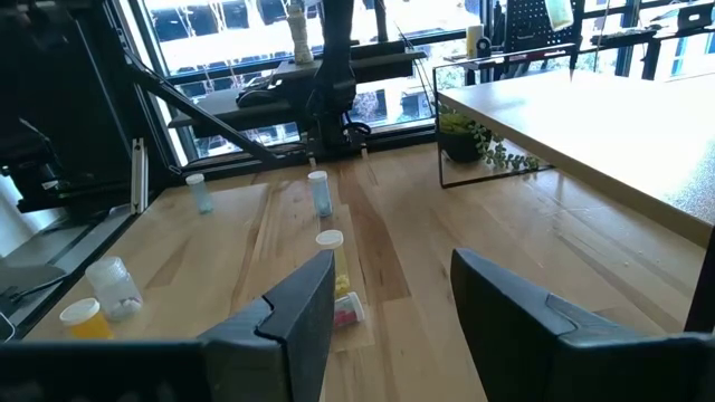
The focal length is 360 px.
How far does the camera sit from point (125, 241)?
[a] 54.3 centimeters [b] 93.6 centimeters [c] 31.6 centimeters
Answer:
[a]
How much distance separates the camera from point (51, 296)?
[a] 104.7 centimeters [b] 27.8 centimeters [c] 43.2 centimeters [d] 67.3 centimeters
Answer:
[c]
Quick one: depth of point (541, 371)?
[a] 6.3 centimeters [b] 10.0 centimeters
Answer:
[a]
